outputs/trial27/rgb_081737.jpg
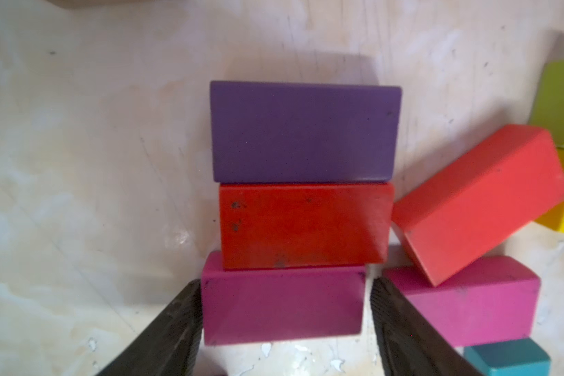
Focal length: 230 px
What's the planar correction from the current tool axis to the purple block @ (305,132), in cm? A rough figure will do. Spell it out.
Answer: Right: one centimetre, up: six centimetres.
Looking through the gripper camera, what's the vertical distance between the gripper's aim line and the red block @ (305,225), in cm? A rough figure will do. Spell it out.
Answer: Up: three centimetres.
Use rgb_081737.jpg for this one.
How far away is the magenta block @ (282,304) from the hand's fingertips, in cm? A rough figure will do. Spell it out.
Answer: One centimetre.
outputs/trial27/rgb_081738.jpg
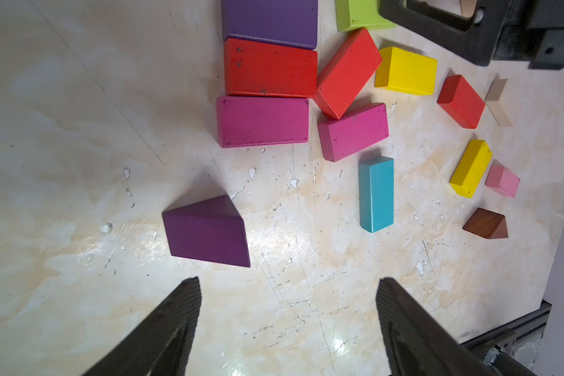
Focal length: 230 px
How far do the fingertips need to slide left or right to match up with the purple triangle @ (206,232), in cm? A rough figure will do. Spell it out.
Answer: Left: five centimetres.
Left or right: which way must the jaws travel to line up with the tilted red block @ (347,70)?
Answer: Right.
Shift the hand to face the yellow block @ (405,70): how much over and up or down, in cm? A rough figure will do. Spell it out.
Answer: Right: ten centimetres, up: six centimetres.
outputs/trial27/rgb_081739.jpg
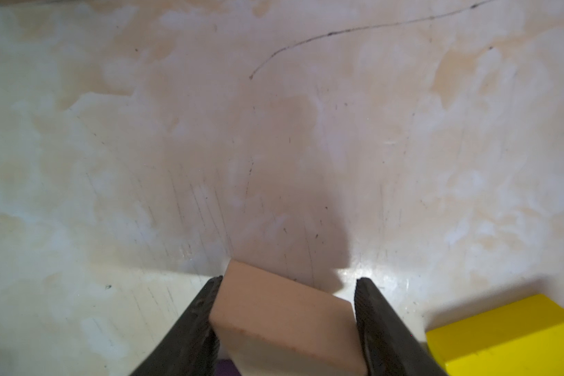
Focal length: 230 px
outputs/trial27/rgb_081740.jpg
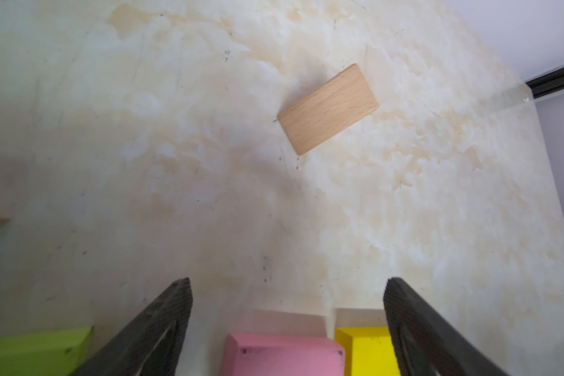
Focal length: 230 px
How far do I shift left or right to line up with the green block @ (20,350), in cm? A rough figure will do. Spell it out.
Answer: Left: eight centimetres.
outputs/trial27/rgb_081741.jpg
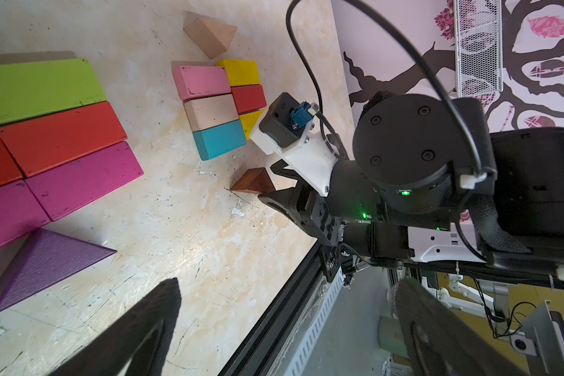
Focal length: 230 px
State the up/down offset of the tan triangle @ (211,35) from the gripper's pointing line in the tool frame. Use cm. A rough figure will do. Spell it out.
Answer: Up: nine centimetres.
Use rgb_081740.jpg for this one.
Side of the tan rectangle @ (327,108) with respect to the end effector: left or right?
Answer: Right.
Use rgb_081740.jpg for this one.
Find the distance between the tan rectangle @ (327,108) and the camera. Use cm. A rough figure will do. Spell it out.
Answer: Fourteen centimetres.
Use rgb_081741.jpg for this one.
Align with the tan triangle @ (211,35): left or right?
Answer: Left.
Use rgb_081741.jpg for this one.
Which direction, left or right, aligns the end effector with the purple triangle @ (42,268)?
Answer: Left.
